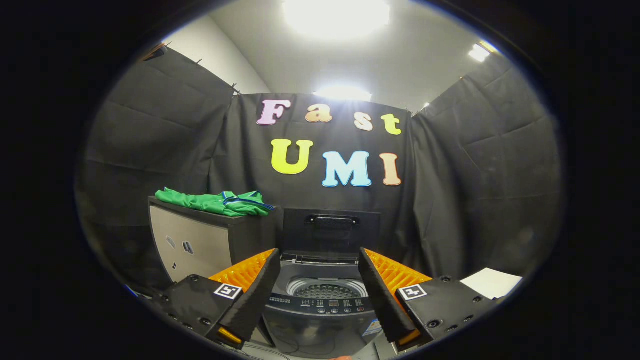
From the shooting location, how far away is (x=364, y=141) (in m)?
1.242

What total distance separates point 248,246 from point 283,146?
3.233 feet

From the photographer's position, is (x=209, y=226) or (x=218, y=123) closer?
(x=209, y=226)

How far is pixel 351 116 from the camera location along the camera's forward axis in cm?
129.3

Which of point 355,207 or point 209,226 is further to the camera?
point 355,207

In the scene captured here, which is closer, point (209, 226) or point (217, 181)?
point (209, 226)

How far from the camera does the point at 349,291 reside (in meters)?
0.442

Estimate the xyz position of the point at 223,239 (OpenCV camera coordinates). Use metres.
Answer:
(-0.222, 0.142, 0.280)

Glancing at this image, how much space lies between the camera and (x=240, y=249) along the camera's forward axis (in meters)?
0.314

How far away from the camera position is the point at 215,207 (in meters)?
0.310

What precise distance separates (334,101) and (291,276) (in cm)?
153.6

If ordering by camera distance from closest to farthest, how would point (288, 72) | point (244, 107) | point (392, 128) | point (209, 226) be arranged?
point (209, 226) < point (244, 107) < point (392, 128) < point (288, 72)

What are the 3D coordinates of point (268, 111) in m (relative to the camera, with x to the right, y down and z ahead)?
(-0.487, -0.708, 1.216)

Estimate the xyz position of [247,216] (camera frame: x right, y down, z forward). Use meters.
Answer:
(-0.191, 0.097, 0.358)

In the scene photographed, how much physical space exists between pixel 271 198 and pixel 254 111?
2.898 ft

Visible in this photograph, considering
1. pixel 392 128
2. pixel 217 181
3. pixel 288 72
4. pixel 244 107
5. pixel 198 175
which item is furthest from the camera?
pixel 288 72

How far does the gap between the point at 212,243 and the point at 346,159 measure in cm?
108.0

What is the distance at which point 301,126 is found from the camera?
124.8 centimetres

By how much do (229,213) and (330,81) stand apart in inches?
113.36

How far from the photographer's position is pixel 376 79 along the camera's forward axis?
2023 millimetres

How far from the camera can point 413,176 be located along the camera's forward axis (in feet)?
3.828

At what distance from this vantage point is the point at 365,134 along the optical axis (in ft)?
4.135

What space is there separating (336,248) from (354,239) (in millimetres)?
78
